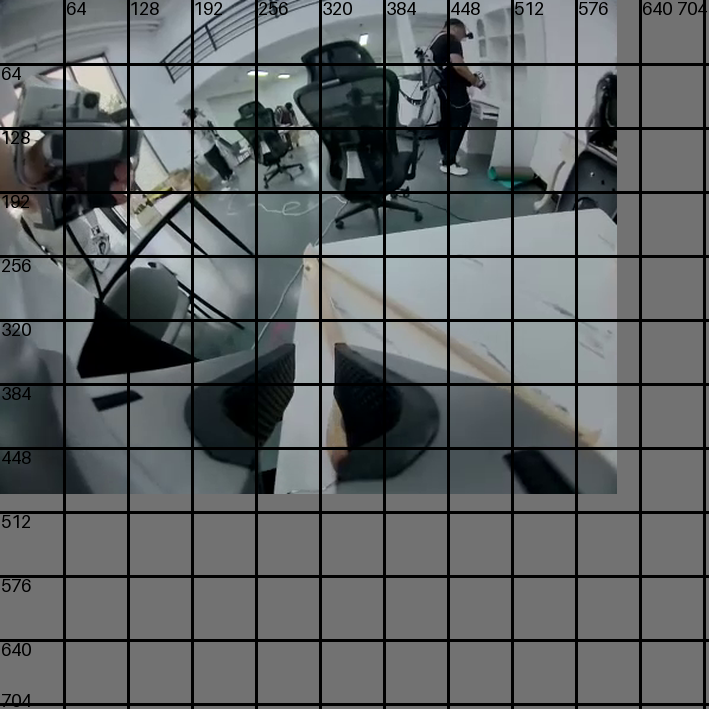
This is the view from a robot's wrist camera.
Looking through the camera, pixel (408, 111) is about 2.23 meters away.
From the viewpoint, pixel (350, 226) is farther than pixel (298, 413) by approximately 1.30 meters.
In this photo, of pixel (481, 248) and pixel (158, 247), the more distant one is pixel (158, 247).
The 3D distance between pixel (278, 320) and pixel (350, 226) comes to 0.91 meters.
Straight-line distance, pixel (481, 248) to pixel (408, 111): 3.25 meters.
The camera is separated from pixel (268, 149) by 2.16 meters.
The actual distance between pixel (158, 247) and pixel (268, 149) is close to 2.34 meters.
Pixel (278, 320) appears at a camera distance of 1.03 meters.
